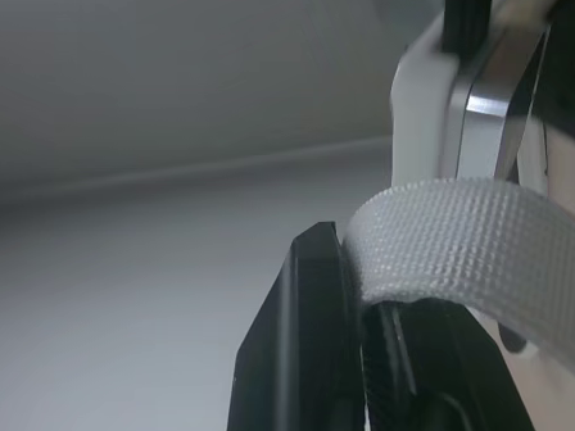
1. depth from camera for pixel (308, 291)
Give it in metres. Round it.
about 0.07 m
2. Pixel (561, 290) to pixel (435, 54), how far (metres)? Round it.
about 0.08 m
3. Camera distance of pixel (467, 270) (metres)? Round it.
about 0.06 m
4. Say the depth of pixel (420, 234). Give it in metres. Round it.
about 0.07 m
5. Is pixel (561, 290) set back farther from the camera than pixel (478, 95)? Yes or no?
no
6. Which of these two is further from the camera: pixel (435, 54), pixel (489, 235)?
pixel (435, 54)
